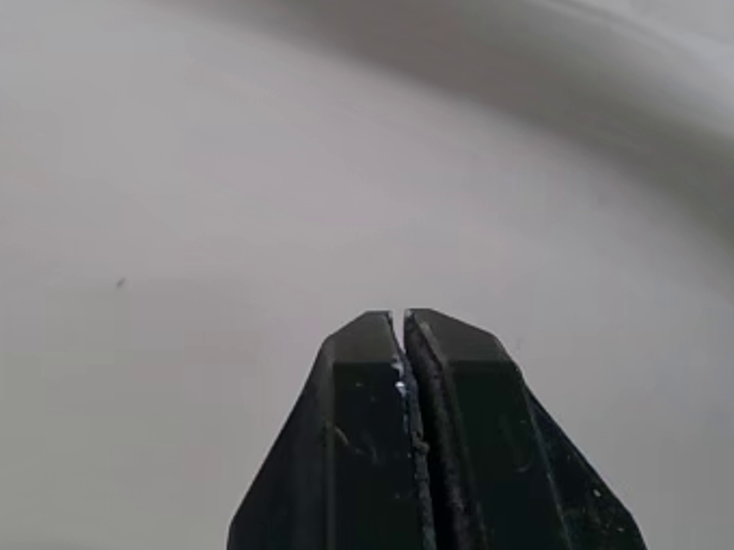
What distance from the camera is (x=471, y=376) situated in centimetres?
7.4

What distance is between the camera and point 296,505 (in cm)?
6.6

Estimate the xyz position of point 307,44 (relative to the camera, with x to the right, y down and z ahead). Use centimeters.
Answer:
(-1.6, -6.0, 22.1)

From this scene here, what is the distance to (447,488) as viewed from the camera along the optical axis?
6.7cm

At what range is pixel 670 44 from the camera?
30.3 centimetres

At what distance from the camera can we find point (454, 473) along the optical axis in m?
0.07

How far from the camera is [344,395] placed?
0.07 m

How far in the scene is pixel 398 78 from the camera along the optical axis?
0.739 ft

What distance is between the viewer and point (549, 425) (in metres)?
0.07

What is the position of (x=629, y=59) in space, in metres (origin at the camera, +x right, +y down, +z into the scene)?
(0.086, -0.071, 0.283)

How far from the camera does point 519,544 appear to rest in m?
0.06
